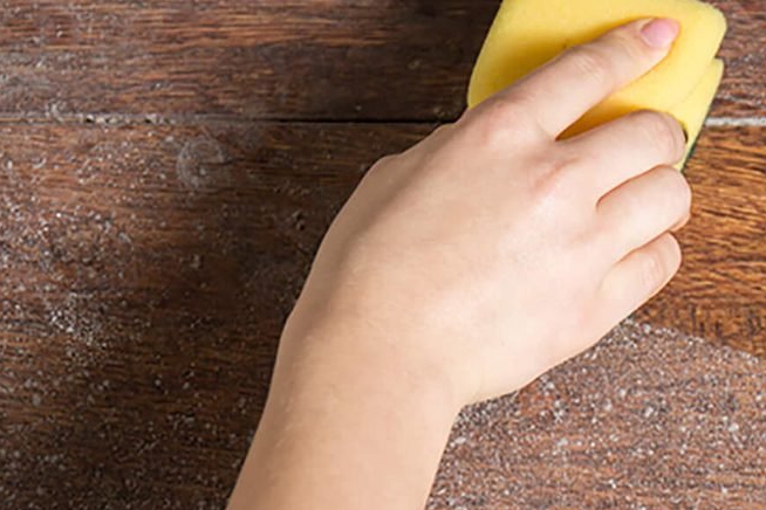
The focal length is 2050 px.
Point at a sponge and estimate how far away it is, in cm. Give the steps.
Pixel: (590, 12)
Endpoints: (498, 12), (723, 70)
Size in the image = √((723 - 498)² + (70 - 12)²) = 232 px
Actual size ≈ 7.0 cm
Distance = focal length · actual size / size in the image = 2050 · 7.0 / 232 = 61.9 cm
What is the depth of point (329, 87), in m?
0.653
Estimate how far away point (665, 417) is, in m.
0.630
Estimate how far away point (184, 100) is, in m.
0.652
